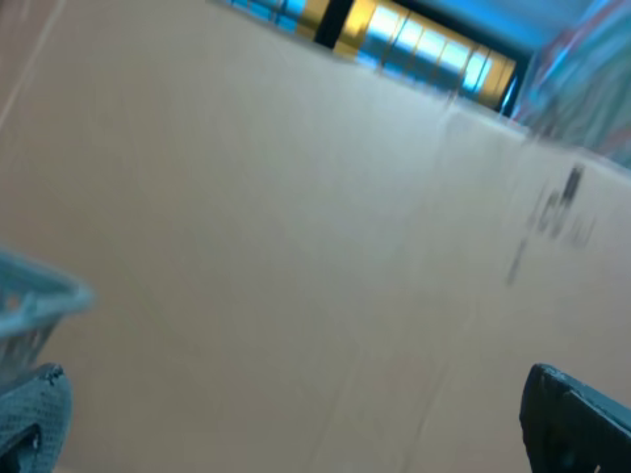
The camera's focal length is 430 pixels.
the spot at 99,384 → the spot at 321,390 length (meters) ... 0.328
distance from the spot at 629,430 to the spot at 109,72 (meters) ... 0.737
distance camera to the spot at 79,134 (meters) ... 0.626
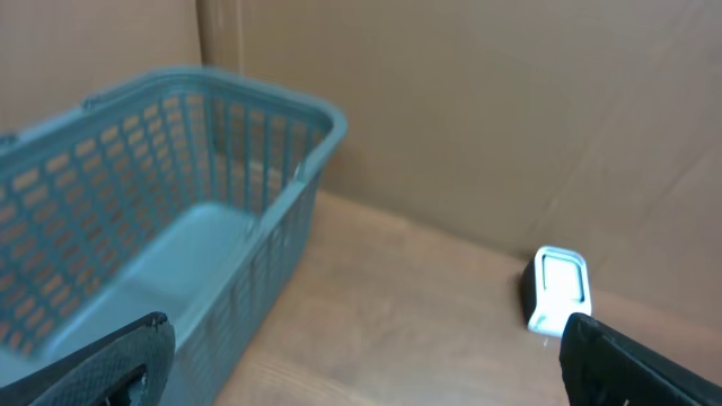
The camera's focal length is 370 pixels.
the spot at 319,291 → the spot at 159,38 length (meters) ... 0.502
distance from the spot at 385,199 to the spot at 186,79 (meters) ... 0.430
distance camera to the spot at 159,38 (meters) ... 0.611
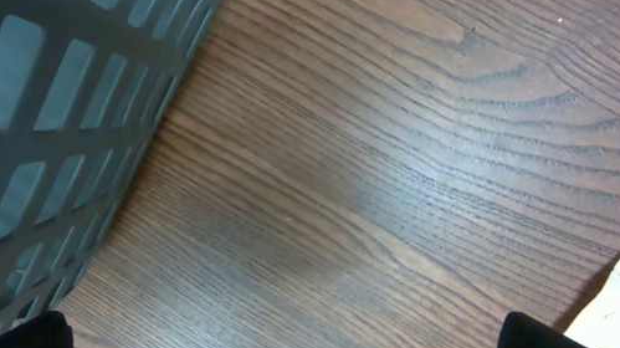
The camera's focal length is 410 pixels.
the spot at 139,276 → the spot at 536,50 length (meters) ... 0.276
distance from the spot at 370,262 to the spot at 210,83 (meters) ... 0.148
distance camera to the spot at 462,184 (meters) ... 0.247
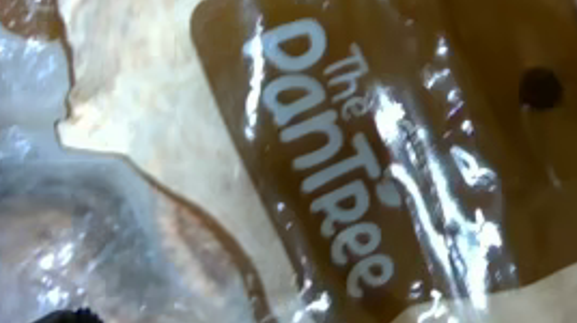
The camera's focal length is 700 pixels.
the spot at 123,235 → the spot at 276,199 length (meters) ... 0.041
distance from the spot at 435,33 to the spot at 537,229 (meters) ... 0.041
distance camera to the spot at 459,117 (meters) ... 0.122
